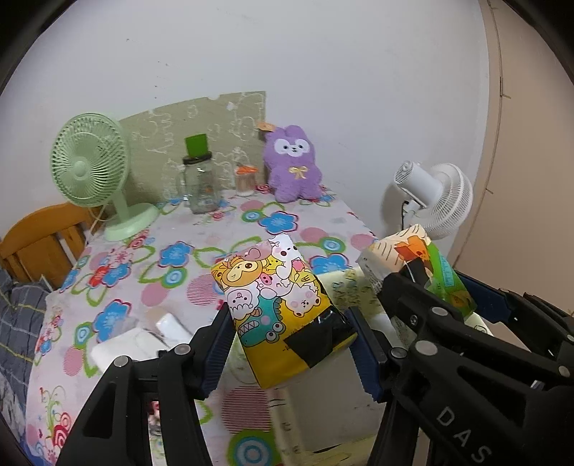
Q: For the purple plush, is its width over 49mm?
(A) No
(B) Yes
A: B
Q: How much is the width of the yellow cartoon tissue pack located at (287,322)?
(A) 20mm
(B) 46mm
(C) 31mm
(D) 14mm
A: B
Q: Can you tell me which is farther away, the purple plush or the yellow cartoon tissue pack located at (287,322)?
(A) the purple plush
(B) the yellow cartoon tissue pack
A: A
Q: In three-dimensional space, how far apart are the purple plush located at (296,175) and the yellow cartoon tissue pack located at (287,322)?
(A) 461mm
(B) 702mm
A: A
